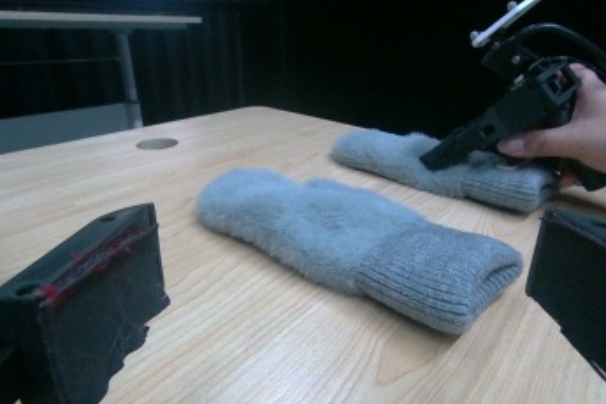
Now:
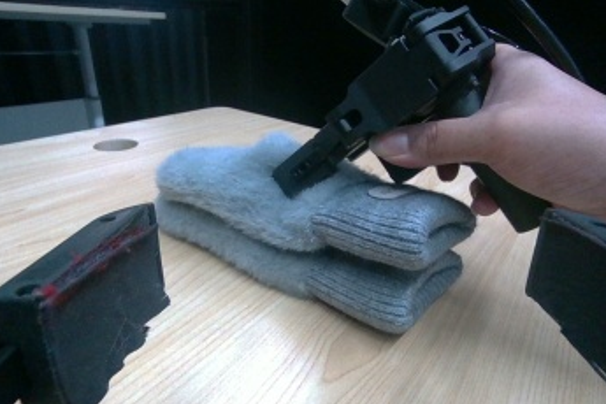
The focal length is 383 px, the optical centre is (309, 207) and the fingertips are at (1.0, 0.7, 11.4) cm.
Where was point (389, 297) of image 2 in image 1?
[447, 295]
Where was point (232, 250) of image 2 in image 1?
[278, 244]
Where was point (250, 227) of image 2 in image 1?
[297, 222]
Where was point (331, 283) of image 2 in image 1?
[383, 279]
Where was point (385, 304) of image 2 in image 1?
[444, 302]
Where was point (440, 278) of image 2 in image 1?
[499, 276]
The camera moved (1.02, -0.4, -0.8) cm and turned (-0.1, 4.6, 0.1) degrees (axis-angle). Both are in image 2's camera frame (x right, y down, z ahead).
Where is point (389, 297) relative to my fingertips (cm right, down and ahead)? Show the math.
Same point in image 1: (447, 295)
Lens distortion: small
With the camera's turn undone = (447, 295) rotated by (0.1, -4.6, -0.1) degrees = (413, 292)
Parallax in x = 413 - 389 = 24 px
Pixels from centre = 413 - 309 = 104 px
Depth = (focal length · move right - pixels from centre · move ahead) / parallax = (383 · 1.02 - 104 · (-0.8)) / 24 = (390.66 - (-83.2)) / 24 = 473.86 / 24 = 19.7 cm
Right of the camera = (x - centre x) · depth / focal length = (389 - 309) · 19.7 / 383 = 4.1 cm
Down from the camera = (y - centre y) · depth / focal length = (297 - 207) · 19.7 / 383 = 4.6 cm
From the fingertips = (right, down, depth) - fingertips = (4.1, 4.6, 19.7) - (1.0, 0.7, 11.4) = (3.1, 3.9, 8.3) cm
Would closing now pinch that exact spot? no
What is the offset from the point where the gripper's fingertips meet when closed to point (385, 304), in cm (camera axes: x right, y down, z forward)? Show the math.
Same point in image 1: (444, 302)
Lens distortion: small
With the camera's turn undone = (444, 302) rotated by (0.1, -4.6, -0.1) degrees = (410, 299)
Parallax in x = 410 - 385 = 25 px
Pixels from centre = 410 - 309 = 101 px
Depth = (focal length · move right - pixels from centre · move ahead) / parallax = (383 · 1.02 - 101 · (-0.8)) / 25 = (390.66 - (-80.8)) / 25 = 471.46 / 25 = 18.9 cm
Right of the camera = (x - centre x) · depth / focal length = (385 - 309) · 18.9 / 383 = 3.8 cm
Down from the camera = (y - centre y) · depth / focal length = (304 - 207) · 18.9 / 383 = 4.8 cm
From the fingertips = (right, down, depth) - fingertips = (3.8, 4.8, 18.9) - (1.0, 0.7, 11.4) = (2.8, 4.1, 7.5) cm
Would closing now pinch that exact spot? no
